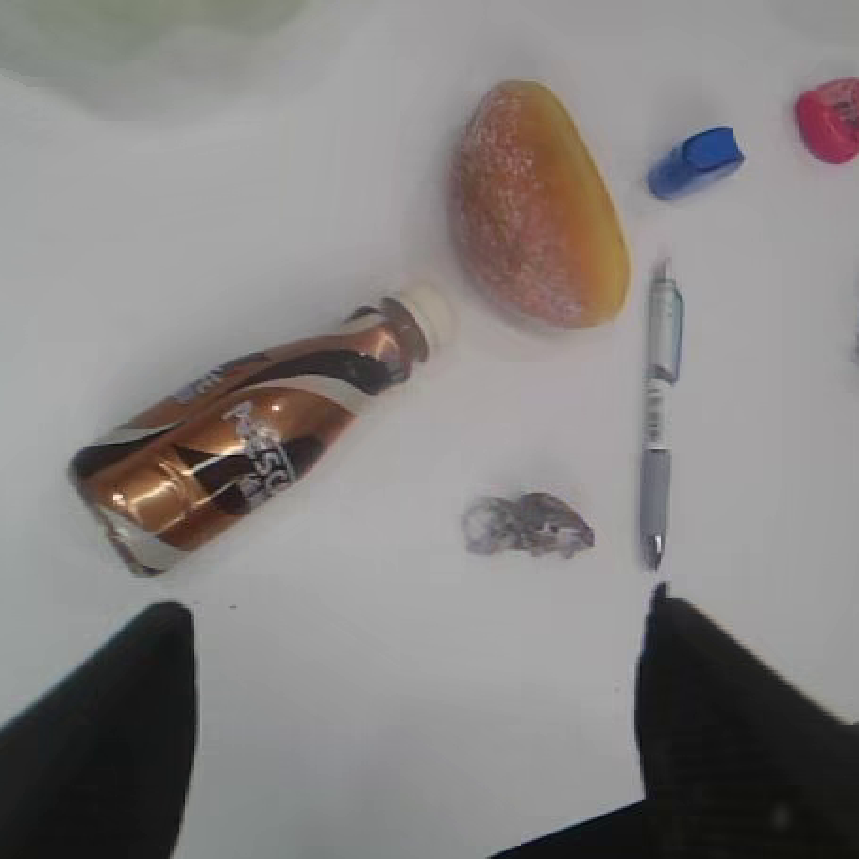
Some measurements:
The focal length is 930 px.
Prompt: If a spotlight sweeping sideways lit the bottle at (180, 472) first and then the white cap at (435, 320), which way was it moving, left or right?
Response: right

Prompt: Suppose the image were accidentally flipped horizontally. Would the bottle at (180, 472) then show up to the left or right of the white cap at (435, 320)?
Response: right

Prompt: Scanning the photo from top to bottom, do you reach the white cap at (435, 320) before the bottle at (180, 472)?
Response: yes

